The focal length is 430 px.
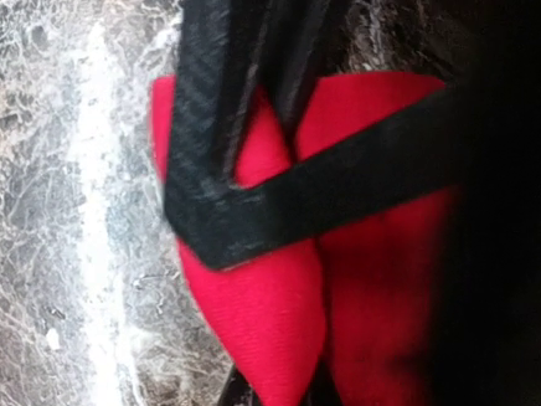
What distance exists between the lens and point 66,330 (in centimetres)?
8.9

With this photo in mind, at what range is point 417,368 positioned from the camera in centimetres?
9.3

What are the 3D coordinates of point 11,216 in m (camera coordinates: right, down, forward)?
(-0.062, 0.003, 0.090)

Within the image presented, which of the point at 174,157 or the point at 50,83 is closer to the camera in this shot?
the point at 174,157

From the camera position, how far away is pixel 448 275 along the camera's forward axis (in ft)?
0.308

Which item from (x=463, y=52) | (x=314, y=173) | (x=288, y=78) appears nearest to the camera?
(x=314, y=173)

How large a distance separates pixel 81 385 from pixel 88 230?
0.038 m

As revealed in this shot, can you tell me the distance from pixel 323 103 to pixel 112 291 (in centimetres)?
6.3

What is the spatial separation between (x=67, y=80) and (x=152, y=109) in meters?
0.024

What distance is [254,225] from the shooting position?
6.5cm

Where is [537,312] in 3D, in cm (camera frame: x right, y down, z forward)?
(7.0, 2.8, 9.3)

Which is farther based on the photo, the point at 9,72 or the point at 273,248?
the point at 9,72

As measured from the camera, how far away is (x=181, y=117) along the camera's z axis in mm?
65

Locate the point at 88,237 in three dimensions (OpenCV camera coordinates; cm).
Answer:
(-4.2, 0.8, 9.1)

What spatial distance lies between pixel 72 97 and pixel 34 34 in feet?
0.075

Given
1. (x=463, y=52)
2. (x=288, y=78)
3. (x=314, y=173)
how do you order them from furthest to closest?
(x=463, y=52) > (x=288, y=78) > (x=314, y=173)

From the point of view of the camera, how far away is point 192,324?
9.2 centimetres

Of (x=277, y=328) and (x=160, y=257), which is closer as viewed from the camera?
(x=277, y=328)

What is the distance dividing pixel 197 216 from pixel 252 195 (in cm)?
1.2

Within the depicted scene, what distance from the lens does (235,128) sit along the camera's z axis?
64 millimetres

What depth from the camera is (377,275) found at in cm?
9.2

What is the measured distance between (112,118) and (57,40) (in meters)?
0.027

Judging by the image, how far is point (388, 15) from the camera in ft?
0.332
